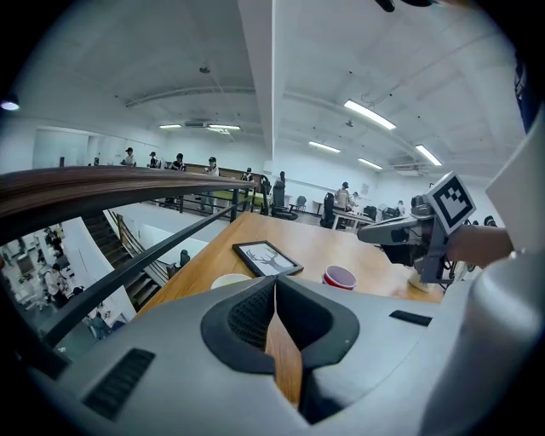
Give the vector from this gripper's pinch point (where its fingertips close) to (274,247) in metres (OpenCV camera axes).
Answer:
(-0.003, 0.072, 0.383)

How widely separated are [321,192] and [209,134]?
5.759 metres

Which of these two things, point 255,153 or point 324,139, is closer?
point 324,139

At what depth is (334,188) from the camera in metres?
5.596

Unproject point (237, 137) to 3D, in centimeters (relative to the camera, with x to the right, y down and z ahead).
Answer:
(-158.0, -341.2, 501.9)

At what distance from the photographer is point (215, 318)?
0.175ft

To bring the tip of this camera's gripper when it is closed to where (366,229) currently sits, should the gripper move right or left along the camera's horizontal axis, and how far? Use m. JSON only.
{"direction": "right", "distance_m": 0.143}

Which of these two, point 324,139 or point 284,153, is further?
point 284,153

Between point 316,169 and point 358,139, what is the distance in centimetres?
216.8

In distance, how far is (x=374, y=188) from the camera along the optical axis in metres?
5.428

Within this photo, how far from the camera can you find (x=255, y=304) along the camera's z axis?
0.261 ft

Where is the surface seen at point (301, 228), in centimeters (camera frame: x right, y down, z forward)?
(20.1, 9.3, 88.9)

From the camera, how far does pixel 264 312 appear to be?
8.6 centimetres

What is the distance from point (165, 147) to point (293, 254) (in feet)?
24.904

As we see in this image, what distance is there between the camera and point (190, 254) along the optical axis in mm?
2426

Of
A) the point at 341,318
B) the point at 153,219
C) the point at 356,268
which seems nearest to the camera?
the point at 341,318

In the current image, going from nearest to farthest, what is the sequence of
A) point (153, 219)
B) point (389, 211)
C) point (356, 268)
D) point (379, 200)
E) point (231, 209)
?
1. point (356, 268)
2. point (231, 209)
3. point (153, 219)
4. point (389, 211)
5. point (379, 200)

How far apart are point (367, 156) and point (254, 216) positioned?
21.139ft

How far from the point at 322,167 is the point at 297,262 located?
5963 millimetres

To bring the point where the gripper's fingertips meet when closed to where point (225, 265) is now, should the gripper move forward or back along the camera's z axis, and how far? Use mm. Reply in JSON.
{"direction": "forward", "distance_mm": 223}

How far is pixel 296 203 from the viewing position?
5.830 m

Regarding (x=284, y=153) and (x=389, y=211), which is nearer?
(x=389, y=211)

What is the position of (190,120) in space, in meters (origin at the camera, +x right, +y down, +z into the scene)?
(-3.412, -3.913, 4.027)

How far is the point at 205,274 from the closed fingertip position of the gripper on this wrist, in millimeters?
258

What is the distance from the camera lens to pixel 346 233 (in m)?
1.017

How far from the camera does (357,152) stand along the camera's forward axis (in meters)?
4.822
